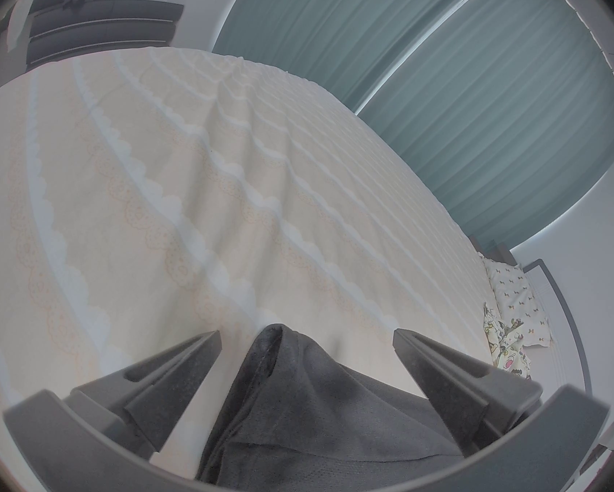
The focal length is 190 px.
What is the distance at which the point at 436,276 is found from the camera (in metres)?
0.33

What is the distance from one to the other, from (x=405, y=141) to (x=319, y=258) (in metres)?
1.45

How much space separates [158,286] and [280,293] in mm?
76

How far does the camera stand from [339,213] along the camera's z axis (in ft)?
0.75

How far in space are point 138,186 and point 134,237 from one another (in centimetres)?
4.1

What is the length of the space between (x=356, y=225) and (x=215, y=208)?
170 millimetres

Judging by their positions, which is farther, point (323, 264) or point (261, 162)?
point (261, 162)

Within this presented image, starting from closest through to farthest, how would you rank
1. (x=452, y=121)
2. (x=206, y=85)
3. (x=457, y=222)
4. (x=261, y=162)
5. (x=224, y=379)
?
1. (x=224, y=379)
2. (x=261, y=162)
3. (x=206, y=85)
4. (x=452, y=121)
5. (x=457, y=222)

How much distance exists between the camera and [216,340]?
0.279 feet

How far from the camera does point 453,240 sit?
66.8 centimetres

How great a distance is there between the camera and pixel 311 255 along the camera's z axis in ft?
0.54

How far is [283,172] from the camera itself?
0.663 feet

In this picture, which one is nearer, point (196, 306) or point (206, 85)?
point (196, 306)

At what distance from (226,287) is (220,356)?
4.0cm

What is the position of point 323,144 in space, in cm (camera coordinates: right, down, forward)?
(3.2, -19.2, 33.1)

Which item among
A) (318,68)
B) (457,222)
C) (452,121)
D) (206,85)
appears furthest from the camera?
(457,222)

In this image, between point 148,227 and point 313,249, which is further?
point 313,249

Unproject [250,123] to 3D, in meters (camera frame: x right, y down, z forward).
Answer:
(-0.076, -0.165, 0.219)

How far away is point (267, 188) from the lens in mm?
173

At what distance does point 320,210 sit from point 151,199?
0.16 m

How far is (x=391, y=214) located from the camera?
0.34 meters

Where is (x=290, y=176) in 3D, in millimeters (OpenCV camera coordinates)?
(-19, -79, 207)

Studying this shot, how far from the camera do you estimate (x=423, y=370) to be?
66 millimetres
